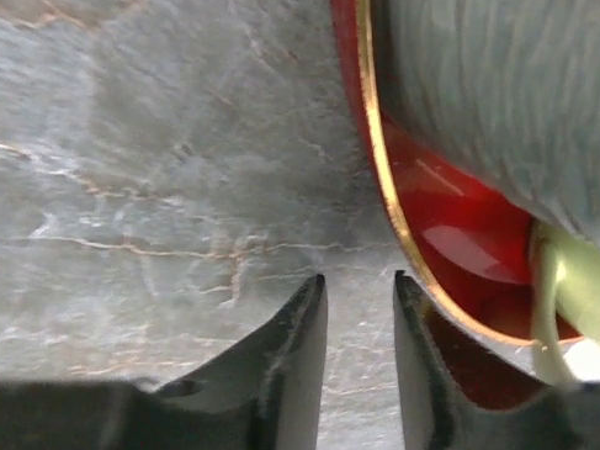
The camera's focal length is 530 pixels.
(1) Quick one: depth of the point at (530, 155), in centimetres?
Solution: 8
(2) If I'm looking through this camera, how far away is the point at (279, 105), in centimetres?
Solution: 12
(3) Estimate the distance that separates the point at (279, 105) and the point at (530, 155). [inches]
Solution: 2
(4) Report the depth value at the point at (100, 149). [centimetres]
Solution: 11
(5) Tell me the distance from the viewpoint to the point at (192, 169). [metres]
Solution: 0.12
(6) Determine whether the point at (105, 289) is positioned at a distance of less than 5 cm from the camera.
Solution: Nope.
